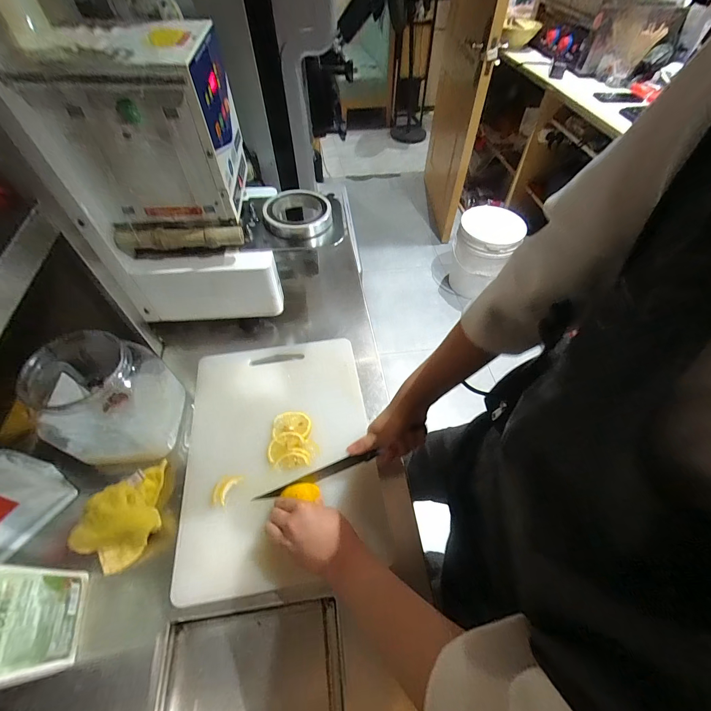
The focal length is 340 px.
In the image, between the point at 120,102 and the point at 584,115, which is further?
the point at 584,115

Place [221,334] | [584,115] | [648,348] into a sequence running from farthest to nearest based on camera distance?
[584,115]
[221,334]
[648,348]

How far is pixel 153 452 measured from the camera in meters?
0.523

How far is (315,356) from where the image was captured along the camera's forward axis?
2.090 feet

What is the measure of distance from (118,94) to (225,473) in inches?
19.11

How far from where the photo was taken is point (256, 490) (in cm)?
49.5

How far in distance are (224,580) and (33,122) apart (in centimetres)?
59.6

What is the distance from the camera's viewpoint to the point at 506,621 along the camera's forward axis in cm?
26.1

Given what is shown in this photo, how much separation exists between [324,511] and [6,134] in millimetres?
558

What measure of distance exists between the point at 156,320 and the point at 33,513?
1.116ft

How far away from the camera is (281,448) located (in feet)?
1.715

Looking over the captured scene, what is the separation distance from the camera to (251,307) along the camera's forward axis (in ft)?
2.097

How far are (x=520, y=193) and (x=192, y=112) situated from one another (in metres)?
2.132

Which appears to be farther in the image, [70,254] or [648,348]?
[70,254]

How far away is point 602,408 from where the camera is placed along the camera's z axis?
0.203m

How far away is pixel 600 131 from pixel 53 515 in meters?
2.455

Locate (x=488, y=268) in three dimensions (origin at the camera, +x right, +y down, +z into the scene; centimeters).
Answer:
(72.7, -47.5, 185.6)

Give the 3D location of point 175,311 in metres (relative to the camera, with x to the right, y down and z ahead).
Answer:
(-0.334, -0.082, 0.628)

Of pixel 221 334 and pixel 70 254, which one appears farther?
pixel 221 334

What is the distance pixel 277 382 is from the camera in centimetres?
61.3

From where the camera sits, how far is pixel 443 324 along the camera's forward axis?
6.362ft

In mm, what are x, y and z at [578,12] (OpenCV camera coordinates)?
(1244, -1918, 1892)

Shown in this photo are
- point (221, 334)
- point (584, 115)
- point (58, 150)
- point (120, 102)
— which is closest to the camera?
point (120, 102)
